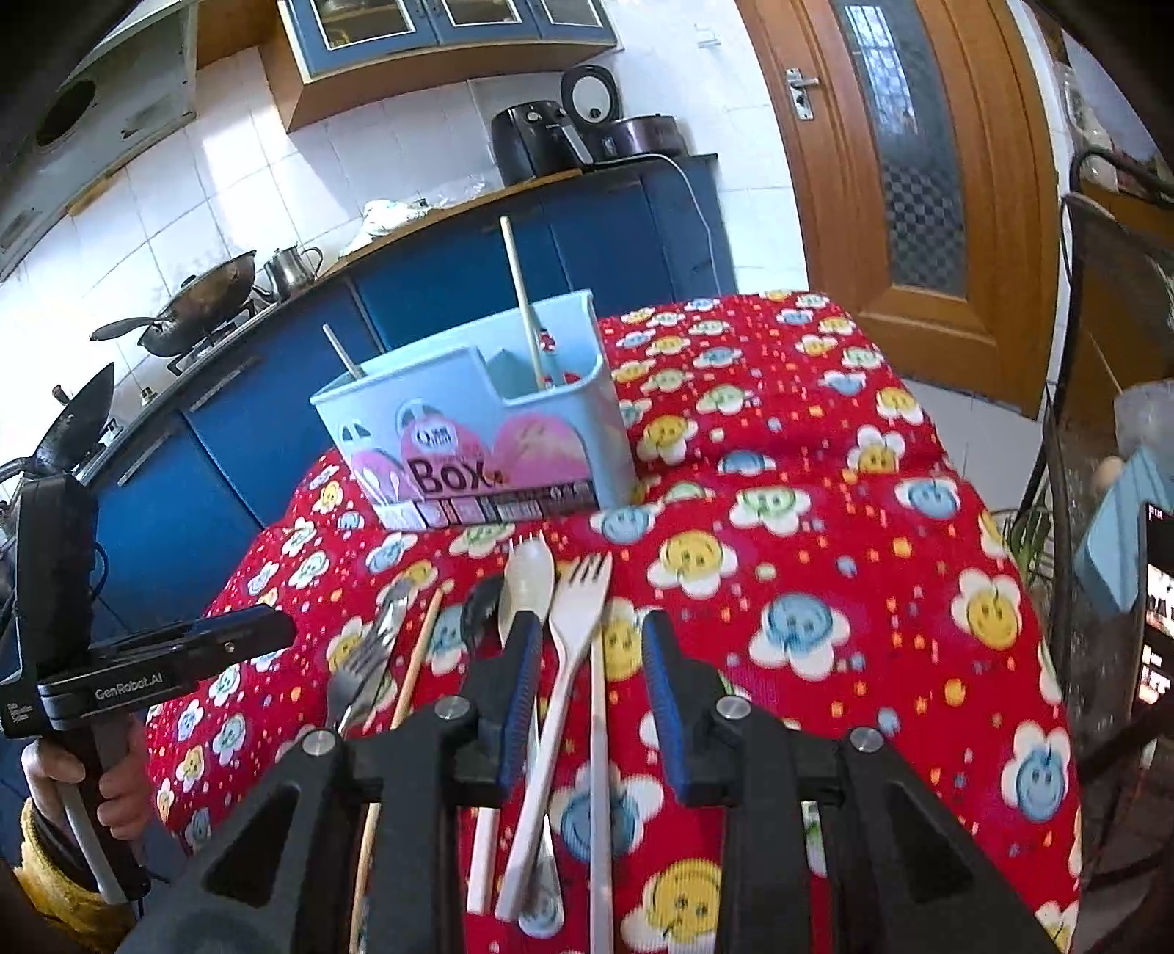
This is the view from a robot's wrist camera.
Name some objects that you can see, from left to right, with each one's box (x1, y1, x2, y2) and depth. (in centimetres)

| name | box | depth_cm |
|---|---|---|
| silver metal kettle | [263, 246, 324, 301] | 83.4 |
| light blue plastic box | [311, 291, 636, 530] | 23.3 |
| silver metal fork | [326, 578, 415, 731] | 19.1 |
| black spoon | [459, 574, 505, 657] | 19.8 |
| black air fryer | [490, 101, 591, 186] | 93.2 |
| white plastic fork | [495, 553, 612, 922] | 18.9 |
| wooden chopstick | [588, 625, 614, 954] | 11.6 |

